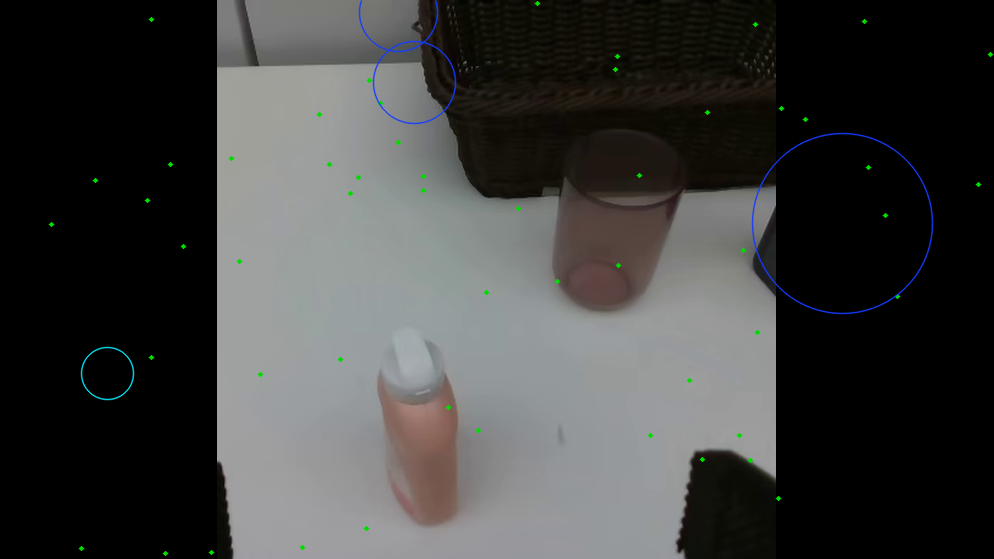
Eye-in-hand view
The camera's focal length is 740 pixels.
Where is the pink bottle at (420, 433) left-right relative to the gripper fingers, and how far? 0.9 centimetres to the left
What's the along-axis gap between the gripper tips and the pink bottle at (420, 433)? 16.8 centimetres
